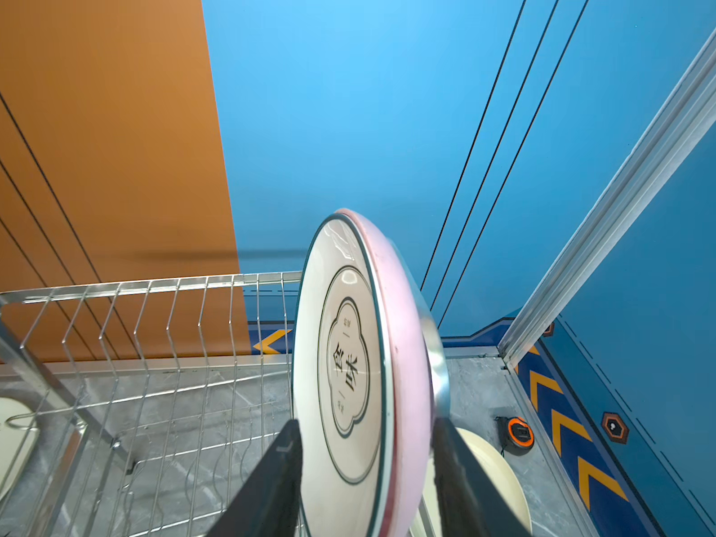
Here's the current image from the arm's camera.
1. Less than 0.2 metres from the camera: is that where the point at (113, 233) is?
No
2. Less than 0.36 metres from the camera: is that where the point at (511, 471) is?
No
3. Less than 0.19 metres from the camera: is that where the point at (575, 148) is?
No
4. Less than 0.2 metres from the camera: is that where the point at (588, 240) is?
No
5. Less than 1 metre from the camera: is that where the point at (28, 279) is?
Yes
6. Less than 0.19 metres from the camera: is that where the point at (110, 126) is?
No
